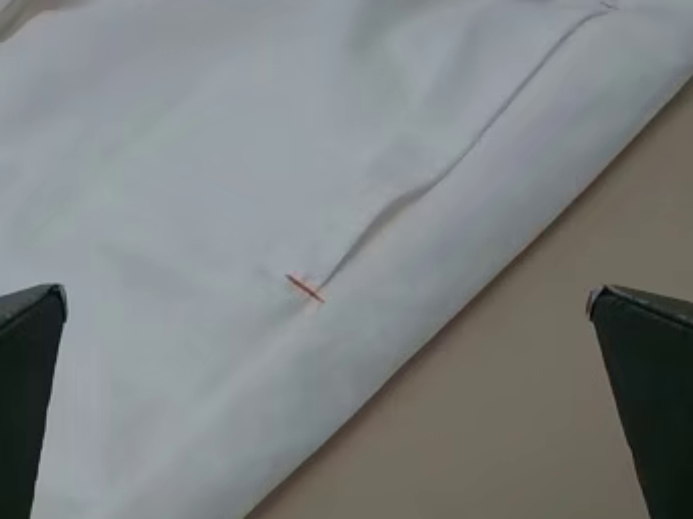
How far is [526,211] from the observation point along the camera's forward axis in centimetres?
21.8

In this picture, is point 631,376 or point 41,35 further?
point 41,35

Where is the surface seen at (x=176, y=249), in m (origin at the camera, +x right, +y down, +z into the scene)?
(-0.050, -0.003, 0.231)

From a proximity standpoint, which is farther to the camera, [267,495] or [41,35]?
[41,35]

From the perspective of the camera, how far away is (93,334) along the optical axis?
0.219 meters

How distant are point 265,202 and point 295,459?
0.081 meters

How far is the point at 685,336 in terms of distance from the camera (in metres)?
0.087

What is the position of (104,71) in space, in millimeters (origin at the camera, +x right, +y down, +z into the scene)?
(-91, -71, 292)

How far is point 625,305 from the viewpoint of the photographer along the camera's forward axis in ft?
0.333

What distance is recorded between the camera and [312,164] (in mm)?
240

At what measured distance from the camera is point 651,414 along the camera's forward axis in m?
0.094

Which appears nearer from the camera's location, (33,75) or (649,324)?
(649,324)

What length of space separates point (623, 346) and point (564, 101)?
0.487 feet

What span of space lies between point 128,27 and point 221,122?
0.076m

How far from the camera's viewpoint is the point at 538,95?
0.240m

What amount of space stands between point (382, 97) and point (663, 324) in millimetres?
172

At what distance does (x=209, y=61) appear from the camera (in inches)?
11.13

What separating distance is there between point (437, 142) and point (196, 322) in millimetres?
87

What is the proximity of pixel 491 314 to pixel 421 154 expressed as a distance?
5.5 cm

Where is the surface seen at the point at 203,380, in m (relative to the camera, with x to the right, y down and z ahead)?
(-0.037, 0.031, 0.202)

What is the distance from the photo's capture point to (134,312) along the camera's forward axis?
0.723ft

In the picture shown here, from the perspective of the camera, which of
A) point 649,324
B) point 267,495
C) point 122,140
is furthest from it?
point 122,140

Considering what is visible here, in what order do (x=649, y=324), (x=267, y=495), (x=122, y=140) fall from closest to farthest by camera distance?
(x=649, y=324), (x=267, y=495), (x=122, y=140)
